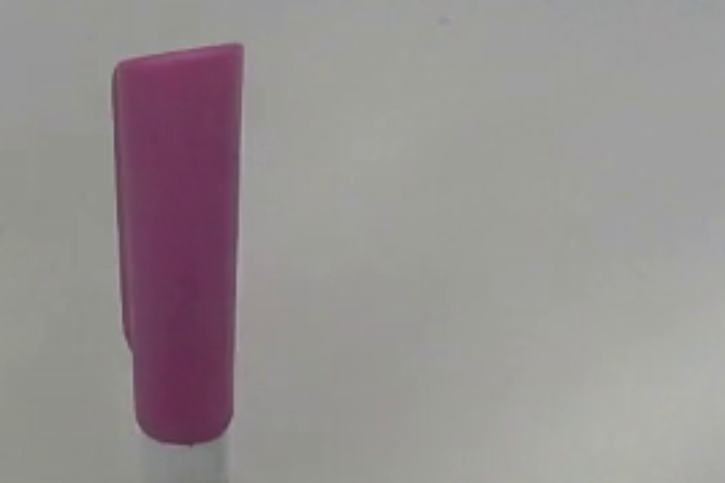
Operator: The magenta cap at [175, 101] is how far from the camera, in mm? Just the number.
Robot: 99
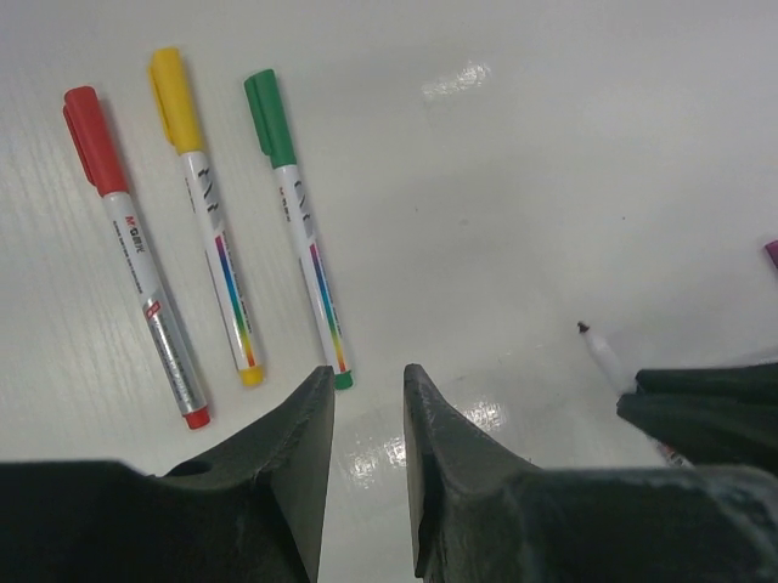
Operator: The pen at [85, 118] is how far from the camera, in mm? Just the number.
Robot: 180
